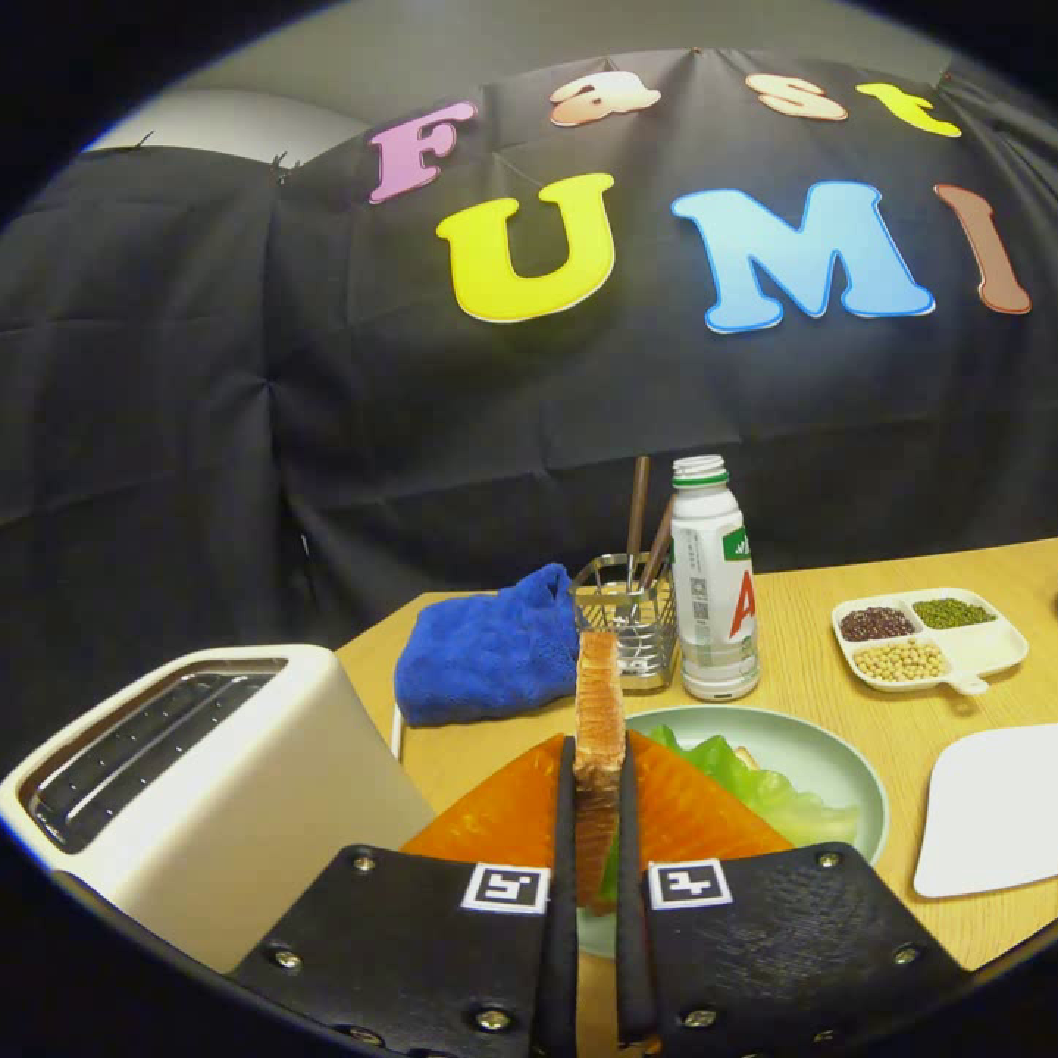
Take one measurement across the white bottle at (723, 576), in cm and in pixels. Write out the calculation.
True size ≈ 5.8 cm
Opposite edges: (674, 580), (753, 574)
Size in the image = √((753 - 674)² + (580 - 574)²) = 79 px
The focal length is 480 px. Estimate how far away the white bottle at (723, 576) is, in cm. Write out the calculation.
Distance = focal length × true size / size in the image = 480 × 5.8 / 79 = 35.2 cm
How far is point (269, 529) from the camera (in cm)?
85.3
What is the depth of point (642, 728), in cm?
30.6
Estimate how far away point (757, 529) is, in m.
0.697
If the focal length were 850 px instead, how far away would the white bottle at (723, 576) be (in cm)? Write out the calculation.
Distance = focal length × true size / size in the image = 850 × 5.8 / 79 = 62.4 cm
